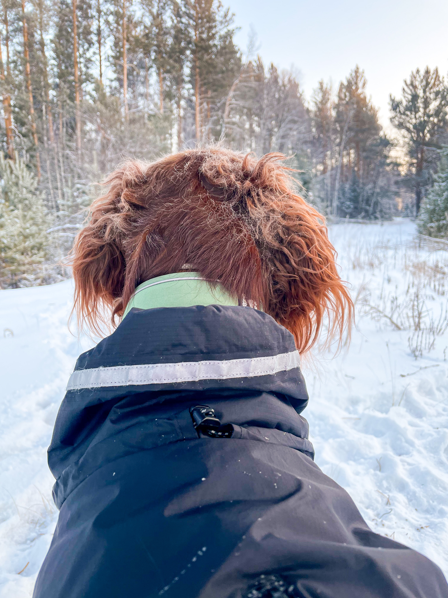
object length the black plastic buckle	0.034 m
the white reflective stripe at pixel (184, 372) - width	0.015 m
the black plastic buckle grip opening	0.022 m
